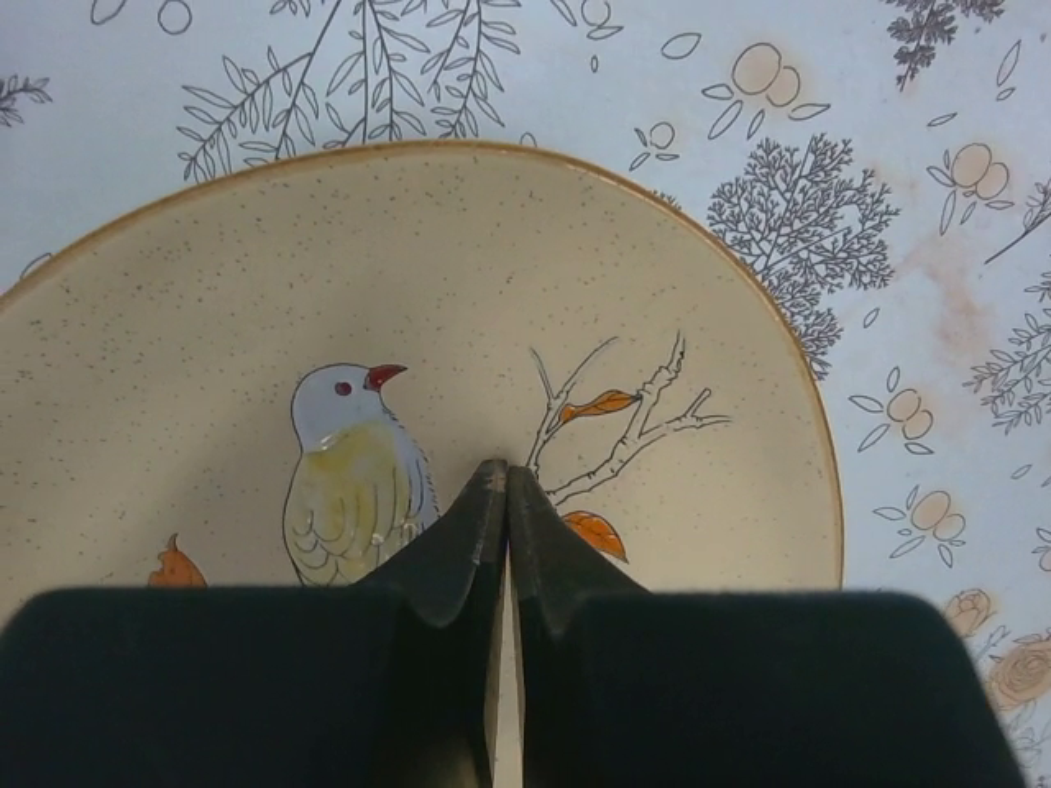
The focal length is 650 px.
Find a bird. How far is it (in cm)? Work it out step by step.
Pixel: (353, 476)
Edges: (294, 474), (427, 474)
Size in pixels = 427 − 294 = 133 px
Real size ≈ 3.0 cm
Depth = focal length × real size / size in pixels = 650 × 3.0 / 133 = 14.7 cm
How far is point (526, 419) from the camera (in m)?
0.147
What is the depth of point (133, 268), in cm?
11.6
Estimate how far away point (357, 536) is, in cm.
15.3
